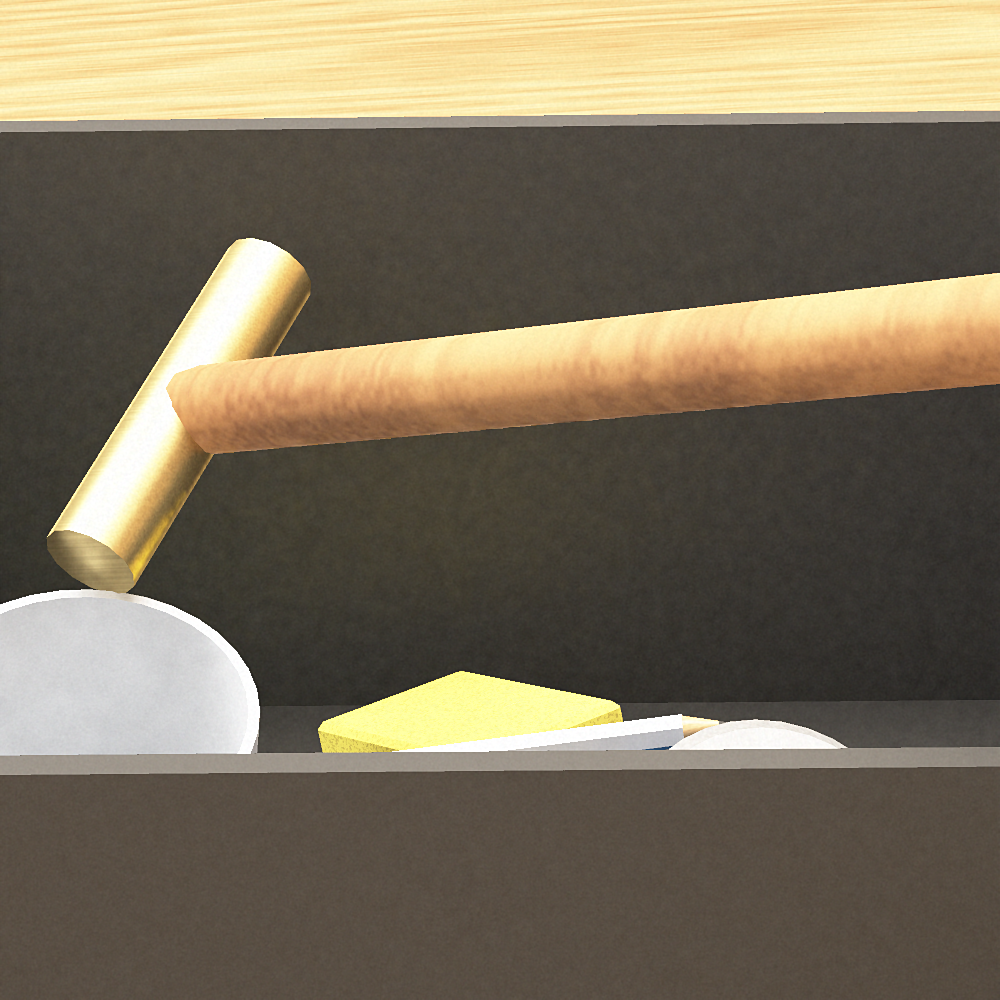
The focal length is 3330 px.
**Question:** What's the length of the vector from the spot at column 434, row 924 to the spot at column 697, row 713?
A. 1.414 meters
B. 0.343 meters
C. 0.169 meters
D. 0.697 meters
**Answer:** B. 0.343 meters

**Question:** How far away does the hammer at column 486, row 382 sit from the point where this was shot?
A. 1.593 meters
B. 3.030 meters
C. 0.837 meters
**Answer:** C. 0.837 meters

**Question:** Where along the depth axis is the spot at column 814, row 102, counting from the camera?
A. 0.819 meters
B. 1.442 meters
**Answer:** B. 1.442 meters

